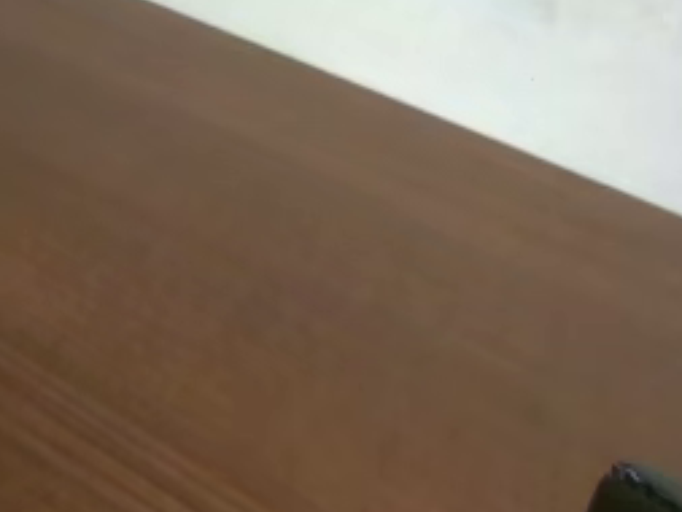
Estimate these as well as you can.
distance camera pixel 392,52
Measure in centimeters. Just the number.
63.1
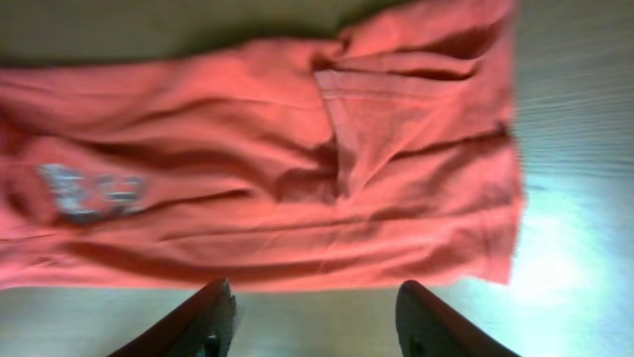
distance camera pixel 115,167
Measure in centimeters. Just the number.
29.6
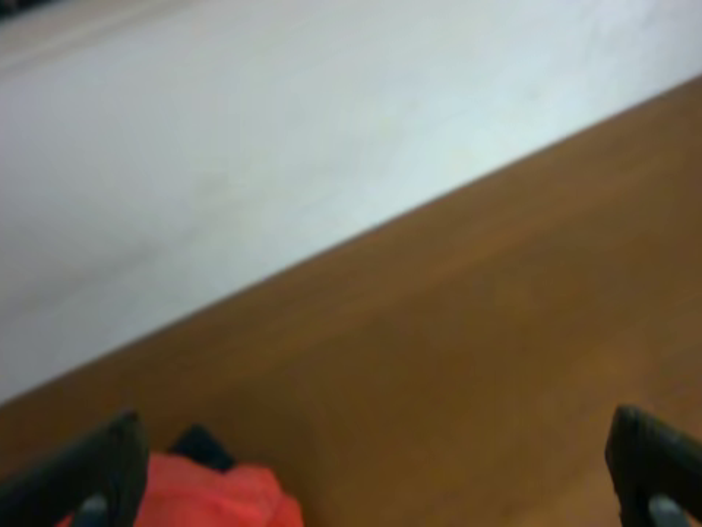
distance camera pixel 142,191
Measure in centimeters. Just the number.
56.5
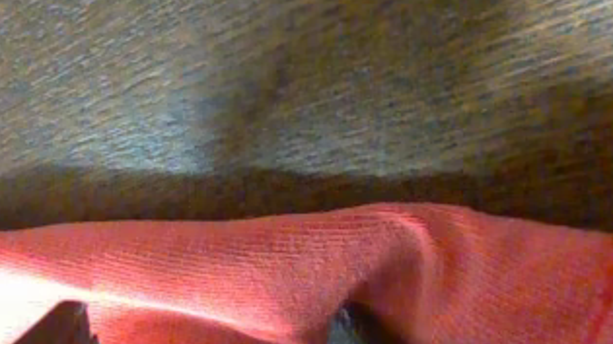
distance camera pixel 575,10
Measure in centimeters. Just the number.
7.0
